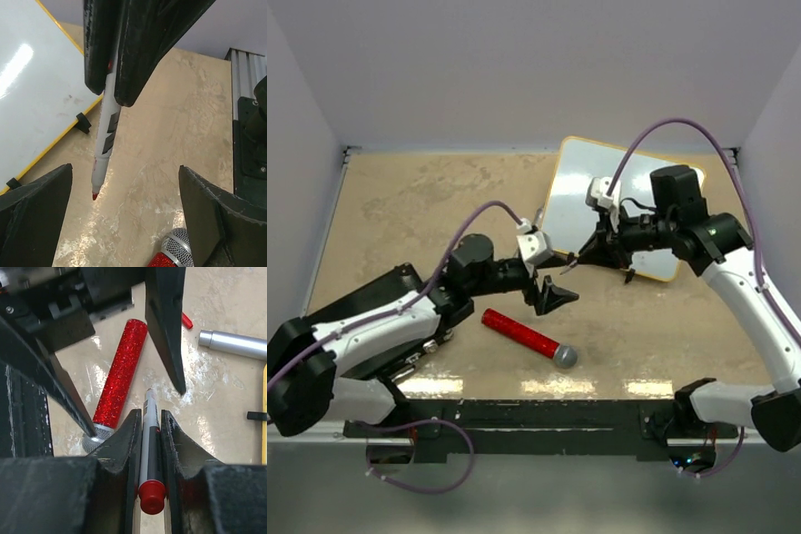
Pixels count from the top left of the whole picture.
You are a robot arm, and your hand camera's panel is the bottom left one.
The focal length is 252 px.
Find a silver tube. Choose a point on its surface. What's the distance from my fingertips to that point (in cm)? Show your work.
Where the fingertips would meet: at (152, 415), depth ≈ 14.9 cm
Silver tube: at (258, 346), depth ≈ 40.1 cm
Forward = object depth - fingertip depth = 40.1 - 14.9 = 25.2 cm
Right of the fingertips ≈ 16.8 cm
Down from the fingertips ≈ -8.0 cm
Straight-line distance = √(forward² + right² + down²) = √(25.2² + 16.8² + (-8.0)²) = 31.3 cm
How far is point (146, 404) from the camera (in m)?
0.170
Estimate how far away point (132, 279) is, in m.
0.161
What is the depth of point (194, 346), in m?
0.442
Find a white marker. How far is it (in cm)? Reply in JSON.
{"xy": [150, 419], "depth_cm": 14.3}
